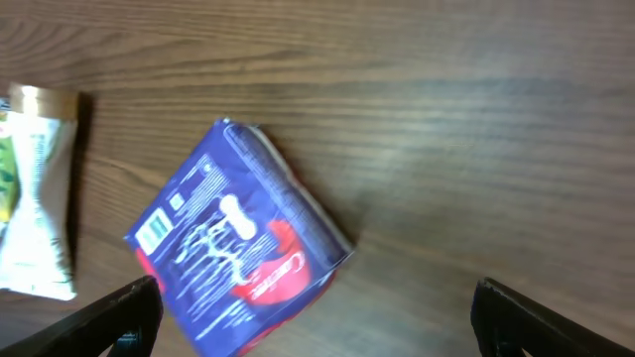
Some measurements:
**Suppose a sheet of paper hides the photo's left half. Would most of the barcode at (153, 232) be hidden?**
Yes.

**Which way should I slide the picture under the crop box to centre the barcode at (153, 232), left or right?**
Right.

